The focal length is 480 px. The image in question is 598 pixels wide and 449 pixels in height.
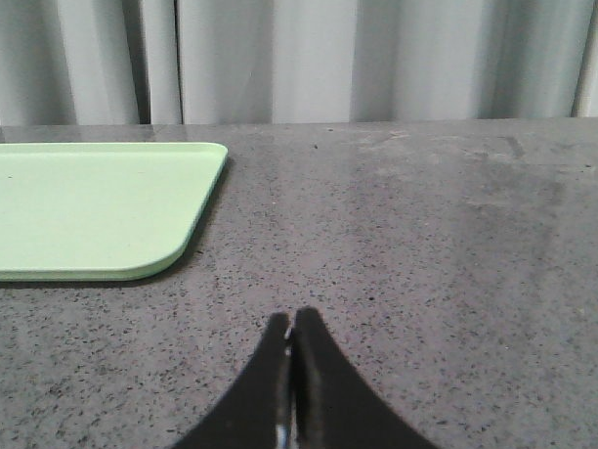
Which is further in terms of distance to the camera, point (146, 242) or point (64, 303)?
point (146, 242)

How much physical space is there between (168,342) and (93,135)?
1.448 feet

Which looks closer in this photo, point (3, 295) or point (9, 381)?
point (9, 381)

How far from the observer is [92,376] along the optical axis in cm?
22.8

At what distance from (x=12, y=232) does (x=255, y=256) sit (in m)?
0.186

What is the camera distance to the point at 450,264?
0.313 metres

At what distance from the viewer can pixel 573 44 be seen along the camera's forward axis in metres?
0.605

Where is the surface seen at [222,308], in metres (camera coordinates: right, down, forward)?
(-0.043, 0.048, 0.273)

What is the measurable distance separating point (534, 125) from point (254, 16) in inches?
14.87

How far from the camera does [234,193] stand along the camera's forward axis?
427 millimetres

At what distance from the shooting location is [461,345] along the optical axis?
244mm

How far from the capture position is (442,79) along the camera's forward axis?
630 millimetres

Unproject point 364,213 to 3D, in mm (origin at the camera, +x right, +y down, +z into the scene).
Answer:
(53, -9, 384)

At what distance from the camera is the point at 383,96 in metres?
0.647

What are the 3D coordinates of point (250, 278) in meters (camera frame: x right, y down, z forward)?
(-0.030, 0.034, 0.301)

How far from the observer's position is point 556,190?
1.381 ft

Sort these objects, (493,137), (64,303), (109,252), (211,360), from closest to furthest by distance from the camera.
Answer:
1. (211,360)
2. (64,303)
3. (109,252)
4. (493,137)

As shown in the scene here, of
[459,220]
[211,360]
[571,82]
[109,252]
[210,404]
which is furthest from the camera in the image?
[571,82]

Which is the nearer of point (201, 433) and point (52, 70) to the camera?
point (201, 433)

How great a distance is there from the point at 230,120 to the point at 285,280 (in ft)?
1.382

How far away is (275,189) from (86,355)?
231 millimetres

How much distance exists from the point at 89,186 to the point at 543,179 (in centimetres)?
41.4

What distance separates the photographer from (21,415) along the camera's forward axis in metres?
0.207
